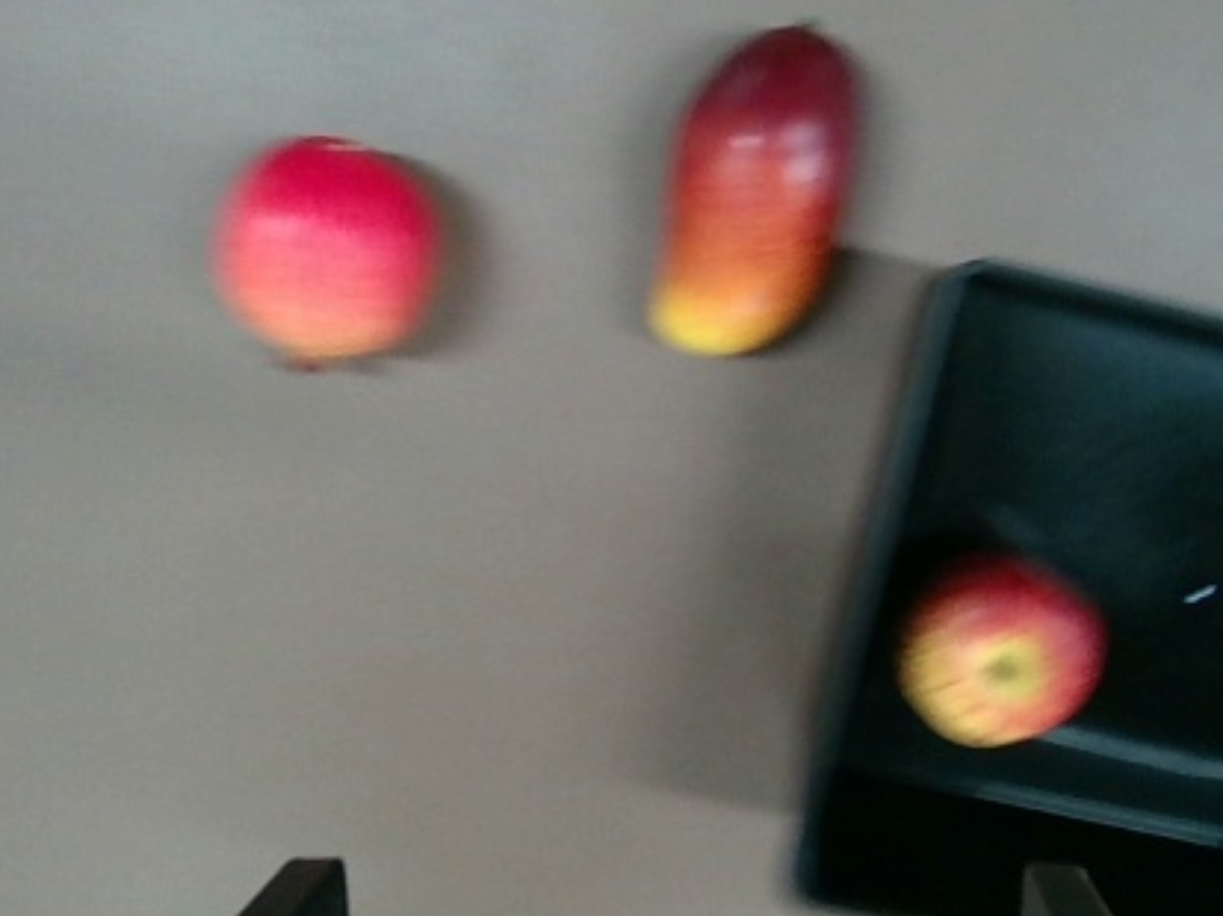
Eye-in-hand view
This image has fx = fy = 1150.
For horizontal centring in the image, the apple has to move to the left.
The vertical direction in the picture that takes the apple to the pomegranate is up.
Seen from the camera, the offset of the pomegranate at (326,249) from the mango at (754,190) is 148 millimetres to the left, 20 millimetres down and 1 millimetre back.
